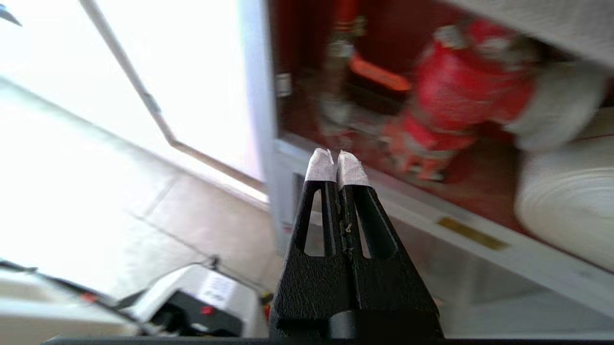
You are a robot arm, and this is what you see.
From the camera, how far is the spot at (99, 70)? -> 105.2 cm
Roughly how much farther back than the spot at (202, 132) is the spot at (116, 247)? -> 19.2 cm
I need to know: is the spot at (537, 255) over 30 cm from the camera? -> Yes
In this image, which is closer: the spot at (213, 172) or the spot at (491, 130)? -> The spot at (491, 130)
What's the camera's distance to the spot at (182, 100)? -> 102.0 cm
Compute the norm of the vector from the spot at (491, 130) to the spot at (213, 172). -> 113.1 cm
